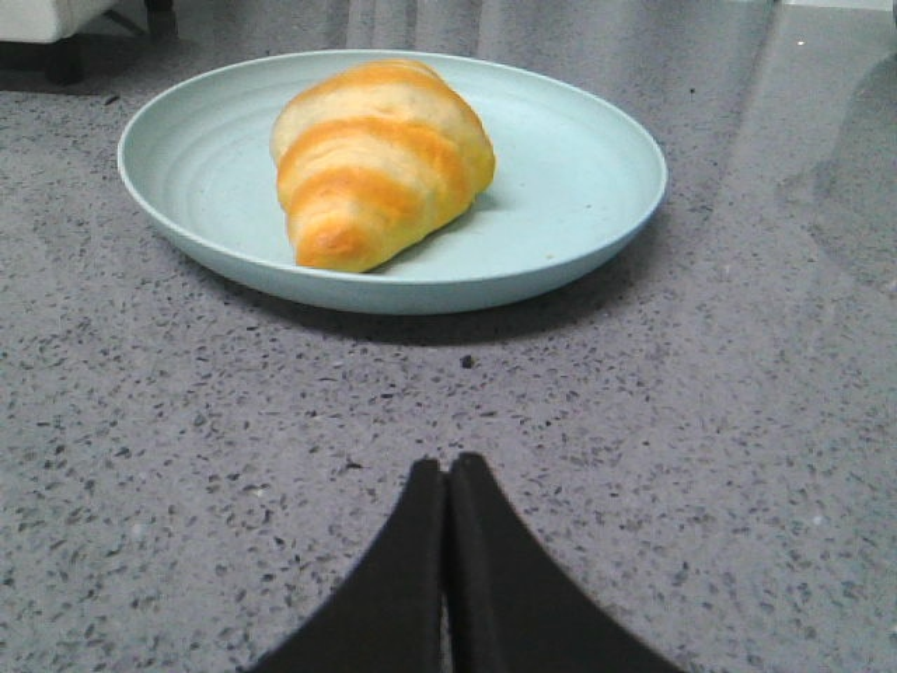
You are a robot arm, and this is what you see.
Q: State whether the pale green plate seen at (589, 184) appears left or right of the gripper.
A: My answer: right.
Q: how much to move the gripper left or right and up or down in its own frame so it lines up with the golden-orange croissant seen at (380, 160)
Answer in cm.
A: Shift 2.3 cm to the left and 4.1 cm up.
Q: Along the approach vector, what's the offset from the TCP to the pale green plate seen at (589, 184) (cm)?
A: That'd be 19.5 cm.
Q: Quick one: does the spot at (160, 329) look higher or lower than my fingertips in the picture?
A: The spot at (160, 329) is higher in the picture.
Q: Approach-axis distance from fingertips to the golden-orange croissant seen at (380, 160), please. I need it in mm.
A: Looks like 135 mm.
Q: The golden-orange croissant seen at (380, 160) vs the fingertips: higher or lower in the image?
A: In the image, the golden-orange croissant seen at (380, 160) appears higher than the fingertips.
